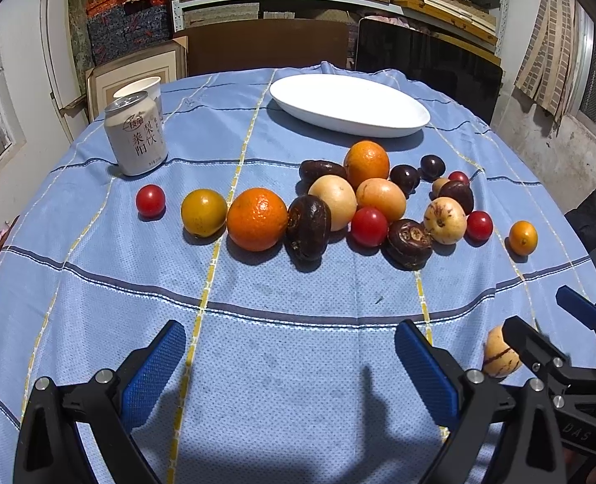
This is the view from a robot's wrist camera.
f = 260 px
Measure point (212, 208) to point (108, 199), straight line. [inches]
~6 inches
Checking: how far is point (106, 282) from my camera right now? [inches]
~6 inches
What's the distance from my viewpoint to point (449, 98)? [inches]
~20 inches
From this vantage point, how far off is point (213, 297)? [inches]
~6 inches
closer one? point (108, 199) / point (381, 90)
point (108, 199)
